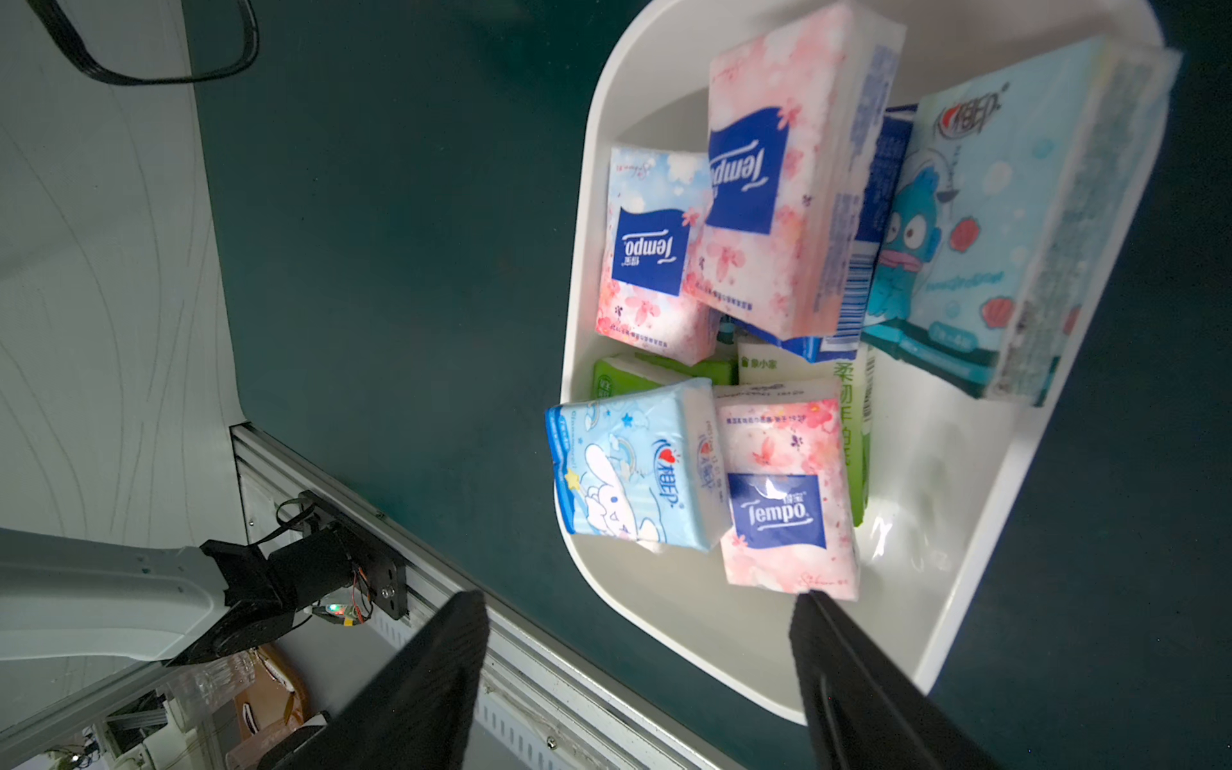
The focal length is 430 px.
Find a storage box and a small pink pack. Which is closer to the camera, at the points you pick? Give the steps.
Storage box: at (956, 444), depth: about 16.4 cm
Small pink pack: at (802, 84), depth: about 10.9 cm
Depths: 10.9 < 16.4
Closer: small pink pack
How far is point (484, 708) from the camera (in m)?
0.405
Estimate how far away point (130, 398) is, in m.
0.522
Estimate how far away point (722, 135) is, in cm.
13.0
